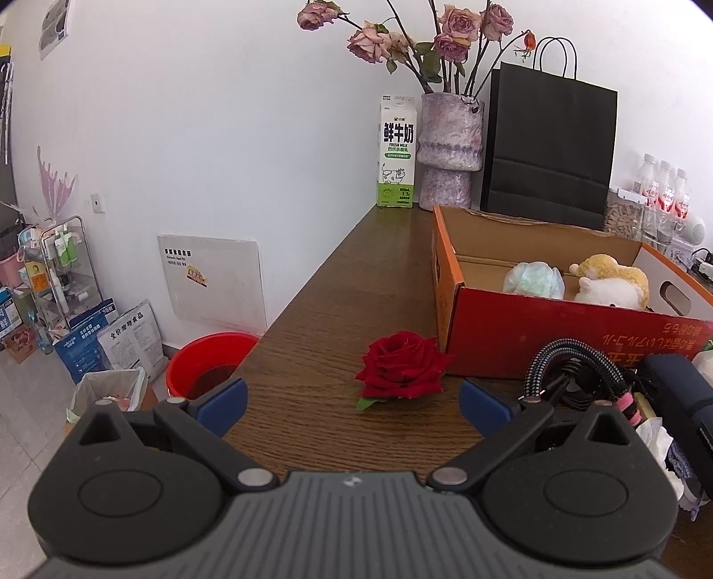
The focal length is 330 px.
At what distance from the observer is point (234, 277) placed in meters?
0.99

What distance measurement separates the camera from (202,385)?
0.99 metres

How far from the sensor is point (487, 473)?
0.06 meters

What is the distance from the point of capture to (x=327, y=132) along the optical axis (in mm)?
715

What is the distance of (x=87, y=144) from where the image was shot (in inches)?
35.54

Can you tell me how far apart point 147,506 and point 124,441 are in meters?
0.03

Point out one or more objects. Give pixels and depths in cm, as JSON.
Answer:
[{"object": "white wall", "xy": [223, 134], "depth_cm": 77.6}]

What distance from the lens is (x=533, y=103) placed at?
0.48 m

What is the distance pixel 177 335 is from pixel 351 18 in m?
1.25

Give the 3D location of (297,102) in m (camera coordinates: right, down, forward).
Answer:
(-0.133, -0.469, 0.692)

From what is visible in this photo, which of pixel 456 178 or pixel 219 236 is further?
pixel 219 236

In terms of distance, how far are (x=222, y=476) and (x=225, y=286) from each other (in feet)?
3.39

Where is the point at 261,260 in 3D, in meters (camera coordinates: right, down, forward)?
(-0.266, -0.108, 0.933)

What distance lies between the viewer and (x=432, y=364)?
0.20m

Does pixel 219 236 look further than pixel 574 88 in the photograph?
Yes

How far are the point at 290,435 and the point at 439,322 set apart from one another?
0.14 m

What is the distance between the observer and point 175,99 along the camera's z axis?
0.75 meters
